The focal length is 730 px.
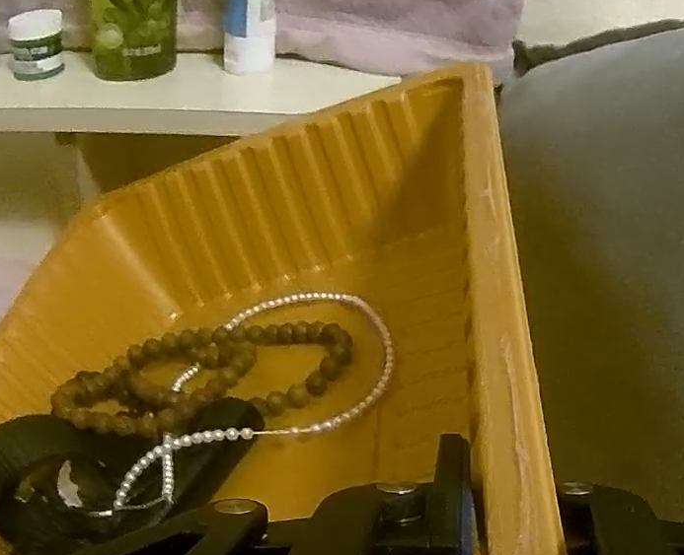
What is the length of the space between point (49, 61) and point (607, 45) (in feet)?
0.980

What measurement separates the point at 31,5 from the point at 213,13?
118mm

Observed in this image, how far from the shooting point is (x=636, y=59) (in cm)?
28.2

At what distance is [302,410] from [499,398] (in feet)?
0.433

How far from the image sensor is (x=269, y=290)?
332mm

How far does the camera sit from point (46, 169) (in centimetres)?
46.8

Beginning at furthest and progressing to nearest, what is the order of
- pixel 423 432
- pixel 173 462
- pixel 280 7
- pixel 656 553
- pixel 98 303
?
pixel 280 7 → pixel 98 303 → pixel 173 462 → pixel 423 432 → pixel 656 553

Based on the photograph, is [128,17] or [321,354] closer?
[321,354]

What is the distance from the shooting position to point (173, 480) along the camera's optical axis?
237mm

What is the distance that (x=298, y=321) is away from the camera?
0.308 meters

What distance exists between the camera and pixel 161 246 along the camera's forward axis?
33.2 centimetres

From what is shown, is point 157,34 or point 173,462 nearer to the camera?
point 173,462

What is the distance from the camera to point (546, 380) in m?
0.270

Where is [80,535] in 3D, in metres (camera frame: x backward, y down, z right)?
(-0.202, 0.076, -0.081)

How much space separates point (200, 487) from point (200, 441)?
0.015 metres

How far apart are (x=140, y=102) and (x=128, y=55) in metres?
0.032

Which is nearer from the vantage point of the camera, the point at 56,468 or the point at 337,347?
the point at 56,468

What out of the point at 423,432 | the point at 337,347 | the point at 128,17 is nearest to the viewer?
the point at 423,432

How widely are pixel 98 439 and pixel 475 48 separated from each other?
0.291m

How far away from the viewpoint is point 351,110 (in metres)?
0.311

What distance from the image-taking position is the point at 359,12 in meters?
0.396

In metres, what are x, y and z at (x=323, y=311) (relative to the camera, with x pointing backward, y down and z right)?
(-0.311, 0.014, -0.008)

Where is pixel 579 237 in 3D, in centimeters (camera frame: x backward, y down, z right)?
(-26.2, -1.5, 8.7)
